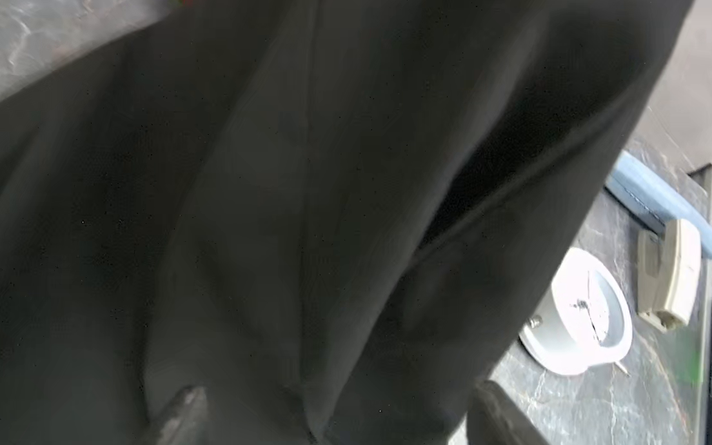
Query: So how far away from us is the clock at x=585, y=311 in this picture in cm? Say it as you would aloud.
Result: thirty-six centimetres
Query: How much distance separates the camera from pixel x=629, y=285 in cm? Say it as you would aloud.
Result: forty-five centimetres
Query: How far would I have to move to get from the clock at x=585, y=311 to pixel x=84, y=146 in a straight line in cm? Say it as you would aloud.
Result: thirty-nine centimetres
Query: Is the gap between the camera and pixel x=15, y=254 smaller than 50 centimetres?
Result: yes
